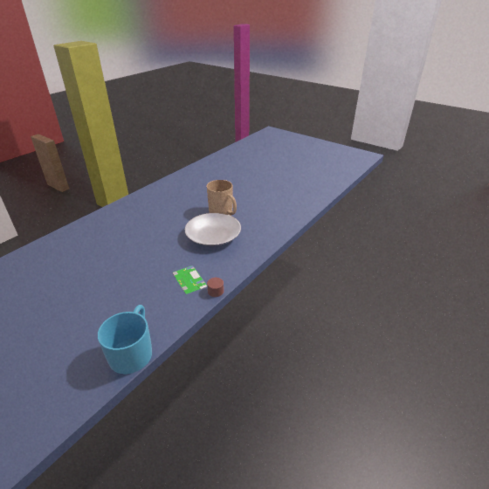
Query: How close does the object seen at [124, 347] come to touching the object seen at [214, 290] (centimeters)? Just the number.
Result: 14.8
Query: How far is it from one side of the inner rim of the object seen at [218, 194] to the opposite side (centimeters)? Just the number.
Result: 7.2
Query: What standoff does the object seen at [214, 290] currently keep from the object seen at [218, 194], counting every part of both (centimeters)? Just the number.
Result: 26.9
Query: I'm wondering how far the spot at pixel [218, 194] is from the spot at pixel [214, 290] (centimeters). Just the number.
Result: 32.7
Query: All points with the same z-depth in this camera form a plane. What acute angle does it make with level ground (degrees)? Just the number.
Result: 53
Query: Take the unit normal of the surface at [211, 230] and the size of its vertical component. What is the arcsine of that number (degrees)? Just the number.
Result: 88
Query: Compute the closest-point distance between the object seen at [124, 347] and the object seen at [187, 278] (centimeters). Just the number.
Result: 11.6
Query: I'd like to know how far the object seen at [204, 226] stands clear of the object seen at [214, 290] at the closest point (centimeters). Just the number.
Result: 12.5
